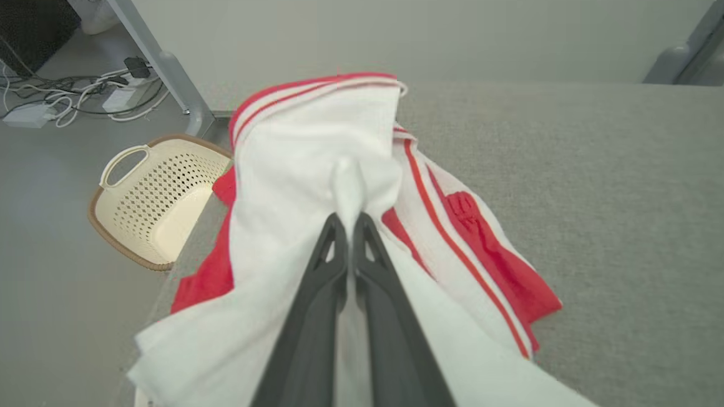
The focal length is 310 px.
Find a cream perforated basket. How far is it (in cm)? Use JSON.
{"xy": [157, 199], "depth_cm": 66.5}
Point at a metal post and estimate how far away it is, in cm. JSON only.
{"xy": [157, 55], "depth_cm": 68.0}
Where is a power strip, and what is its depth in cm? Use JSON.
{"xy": [33, 112], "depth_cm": 111.9}
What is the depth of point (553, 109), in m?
0.250
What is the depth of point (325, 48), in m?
0.589
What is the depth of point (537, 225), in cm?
18.4
